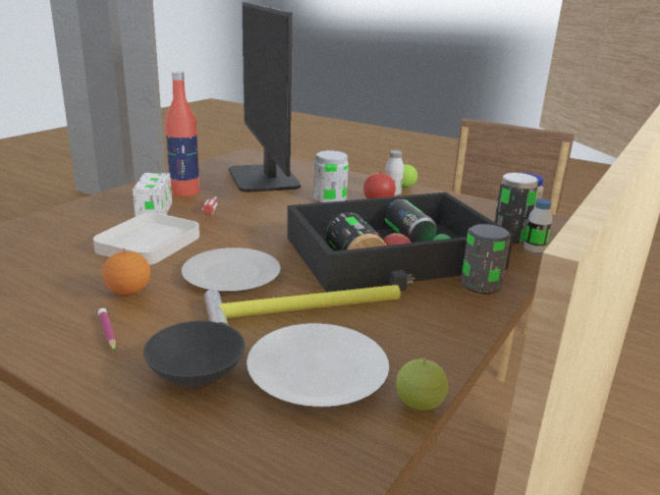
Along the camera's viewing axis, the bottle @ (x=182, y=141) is 1.464 m out.
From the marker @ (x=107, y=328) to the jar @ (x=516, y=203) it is 0.849 m.
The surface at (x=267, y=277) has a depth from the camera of 1.094 m.
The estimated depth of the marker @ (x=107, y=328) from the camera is 0.913 m.
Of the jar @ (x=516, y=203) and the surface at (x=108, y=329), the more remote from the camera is the jar @ (x=516, y=203).
